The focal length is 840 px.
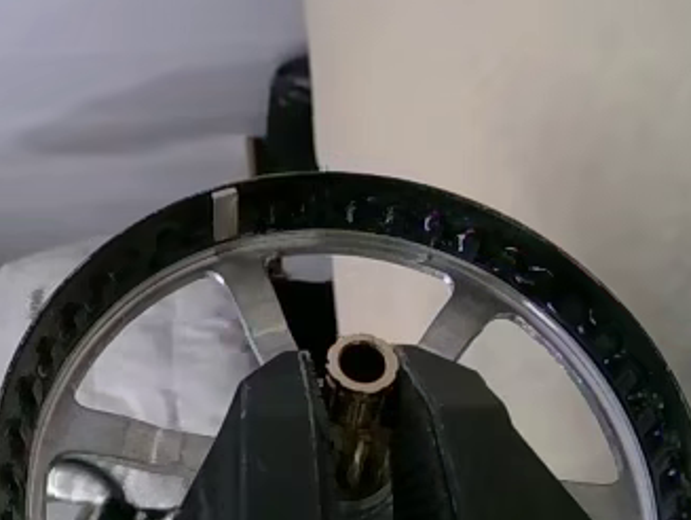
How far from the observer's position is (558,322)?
0.368ft

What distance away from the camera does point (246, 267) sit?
0.11 metres

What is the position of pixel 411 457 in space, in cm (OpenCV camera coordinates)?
(0.6, 1.9, 8.2)

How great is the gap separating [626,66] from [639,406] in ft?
0.47

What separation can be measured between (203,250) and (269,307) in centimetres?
1.2

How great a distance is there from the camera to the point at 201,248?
109mm

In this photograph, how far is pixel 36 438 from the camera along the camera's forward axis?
0.11m

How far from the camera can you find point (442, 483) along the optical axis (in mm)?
71

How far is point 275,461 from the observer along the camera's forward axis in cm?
7.0

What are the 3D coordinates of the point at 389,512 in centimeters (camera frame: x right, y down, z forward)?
(0.5, 2.9, 9.7)

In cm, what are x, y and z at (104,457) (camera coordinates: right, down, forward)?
(-3.4, 2.8, 11.4)

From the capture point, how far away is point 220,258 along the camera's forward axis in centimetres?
11.1

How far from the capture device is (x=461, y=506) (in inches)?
2.69

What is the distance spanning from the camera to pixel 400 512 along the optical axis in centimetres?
8.2
